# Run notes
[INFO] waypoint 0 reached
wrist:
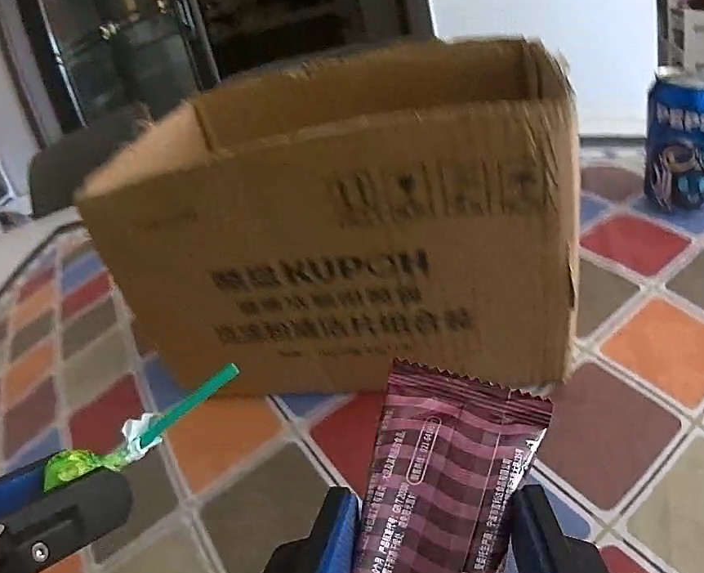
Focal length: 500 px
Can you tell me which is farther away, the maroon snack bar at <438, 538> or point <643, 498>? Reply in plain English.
Measured from the camera, the farther of the maroon snack bar at <438, 538> and point <643, 498> is point <643, 498>.
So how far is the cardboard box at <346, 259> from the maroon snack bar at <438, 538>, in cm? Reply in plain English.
The real-world distance between the cardboard box at <346, 259> and the maroon snack bar at <438, 538> is approximately 13.3 cm.
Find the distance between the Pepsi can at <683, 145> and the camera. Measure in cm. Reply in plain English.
Seen from the camera, the Pepsi can at <683, 145> lies at a depth of 30.3 cm.
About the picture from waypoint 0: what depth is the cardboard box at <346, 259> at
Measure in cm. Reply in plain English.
The z-distance from the camera to the cardboard box at <346, 259> is 21.3 cm.
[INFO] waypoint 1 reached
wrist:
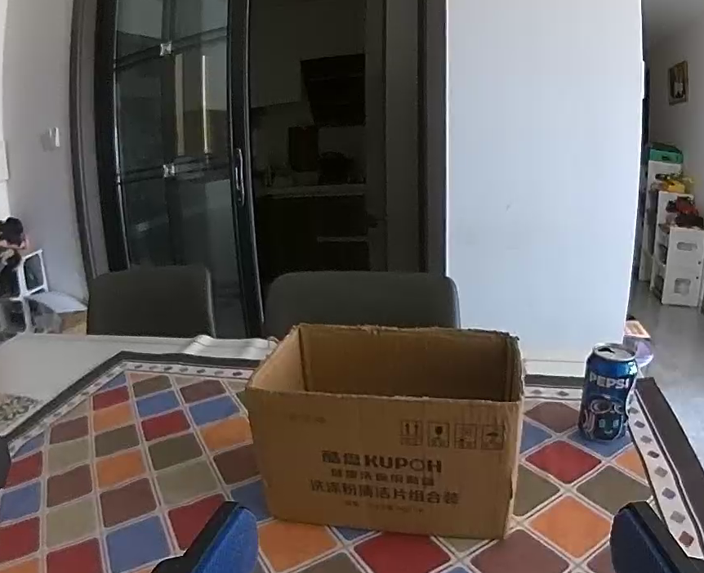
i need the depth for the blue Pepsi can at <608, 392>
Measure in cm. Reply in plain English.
The blue Pepsi can at <608, 392> sits 50.6 cm from the camera.
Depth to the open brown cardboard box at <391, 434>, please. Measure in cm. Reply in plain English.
The estimated depth of the open brown cardboard box at <391, 434> from the camera is 38.6 cm.
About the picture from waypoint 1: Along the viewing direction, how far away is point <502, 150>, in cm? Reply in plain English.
The camera sees point <502, 150> at a depth of 143.2 cm.
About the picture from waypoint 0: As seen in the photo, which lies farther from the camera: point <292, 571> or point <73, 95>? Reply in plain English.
From the camera's viewpoint, the farther of point <292, 571> and point <73, 95> is point <73, 95>.
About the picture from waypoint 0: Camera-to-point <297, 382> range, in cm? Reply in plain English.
The range from the camera to point <297, 382> is 27.6 cm.
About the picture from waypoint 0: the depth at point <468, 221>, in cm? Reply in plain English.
As far as I can tell, point <468, 221> is 18.8 cm from the camera.
